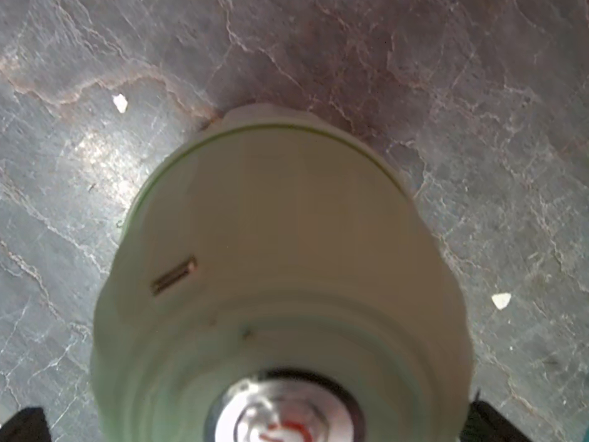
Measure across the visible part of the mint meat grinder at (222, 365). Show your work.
Physical size ≈ 7.5 cm
Edges: (104, 432), (436, 245)
Apparent size = √((436 - 104)² + (432 - 245)²) = 381 px
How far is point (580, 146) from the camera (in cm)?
17.6
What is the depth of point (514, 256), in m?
0.193
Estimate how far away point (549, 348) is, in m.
0.209
